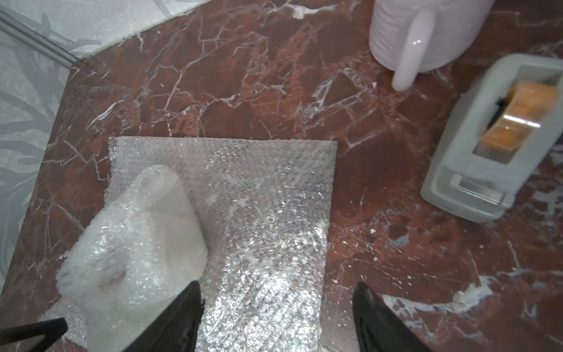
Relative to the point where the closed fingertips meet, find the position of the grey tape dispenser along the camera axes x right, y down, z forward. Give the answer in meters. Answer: (0.165, -0.074, 0.058)
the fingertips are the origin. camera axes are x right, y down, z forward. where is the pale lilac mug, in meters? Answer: (0.112, -0.157, 0.057)
